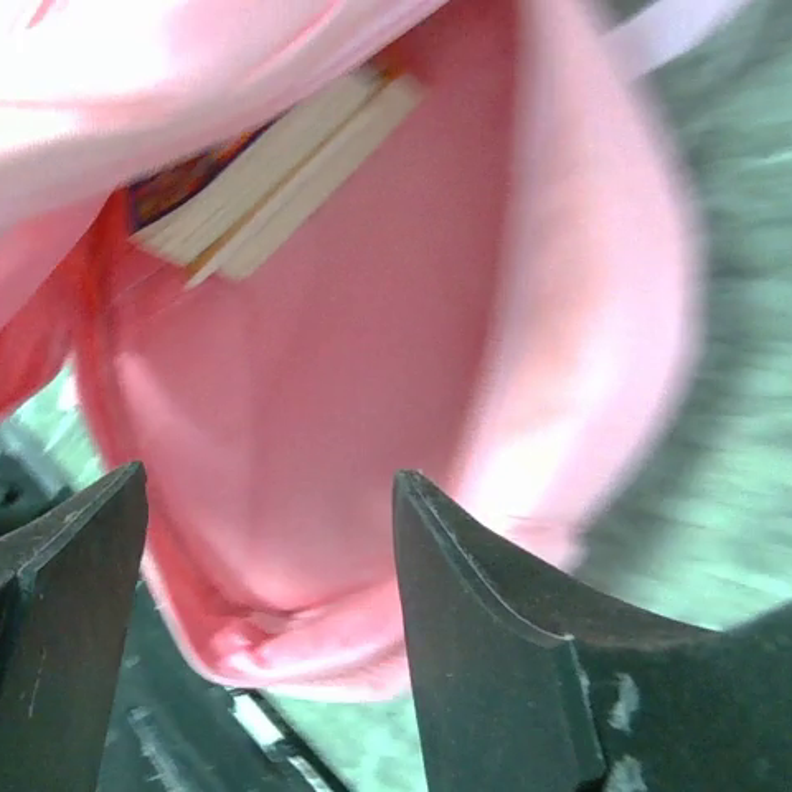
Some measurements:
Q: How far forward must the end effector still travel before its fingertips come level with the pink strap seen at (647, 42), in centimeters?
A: Around 21.8 cm forward.
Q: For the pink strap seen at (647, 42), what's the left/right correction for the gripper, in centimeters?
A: Estimate: 15.1 cm right.
